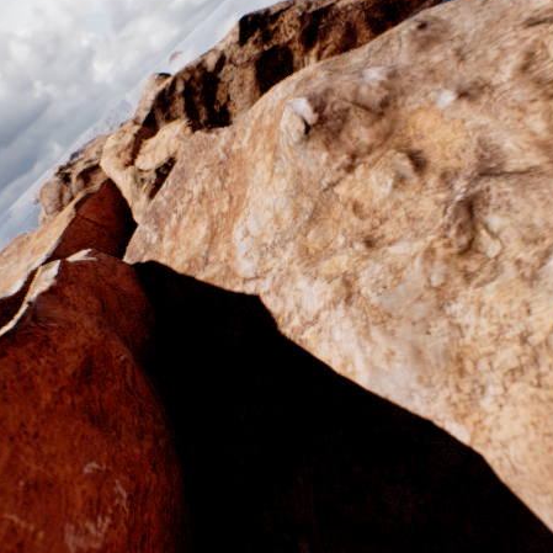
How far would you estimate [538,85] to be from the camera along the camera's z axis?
465 inches

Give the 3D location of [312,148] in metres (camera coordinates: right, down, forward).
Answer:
(1.33, -4.95, 15.27)

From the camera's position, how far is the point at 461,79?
1357 cm

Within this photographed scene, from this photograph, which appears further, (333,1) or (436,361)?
(333,1)

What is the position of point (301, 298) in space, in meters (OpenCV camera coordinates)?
(0.85, 0.77, 14.19)

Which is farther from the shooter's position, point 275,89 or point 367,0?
point 367,0

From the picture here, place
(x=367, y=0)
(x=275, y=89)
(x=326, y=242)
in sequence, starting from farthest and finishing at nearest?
1. (x=367, y=0)
2. (x=275, y=89)
3. (x=326, y=242)

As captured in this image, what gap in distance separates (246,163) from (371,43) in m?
7.40

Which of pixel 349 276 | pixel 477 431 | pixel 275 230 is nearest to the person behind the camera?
pixel 477 431

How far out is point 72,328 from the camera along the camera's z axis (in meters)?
11.5

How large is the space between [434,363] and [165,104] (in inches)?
1742

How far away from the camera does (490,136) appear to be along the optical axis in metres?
12.0

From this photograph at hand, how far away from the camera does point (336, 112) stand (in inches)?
581

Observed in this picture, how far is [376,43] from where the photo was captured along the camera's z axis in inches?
660

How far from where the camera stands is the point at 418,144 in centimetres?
1358

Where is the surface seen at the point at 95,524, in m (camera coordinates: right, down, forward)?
(-3.50, 4.76, 7.40)

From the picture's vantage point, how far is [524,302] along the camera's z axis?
28.5 ft

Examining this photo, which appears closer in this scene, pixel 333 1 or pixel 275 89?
pixel 275 89

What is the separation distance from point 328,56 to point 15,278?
37.1m

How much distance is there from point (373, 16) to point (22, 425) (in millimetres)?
46164

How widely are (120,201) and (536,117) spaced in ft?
107

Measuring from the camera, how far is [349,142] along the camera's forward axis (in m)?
14.8

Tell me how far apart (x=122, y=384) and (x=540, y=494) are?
11.2m
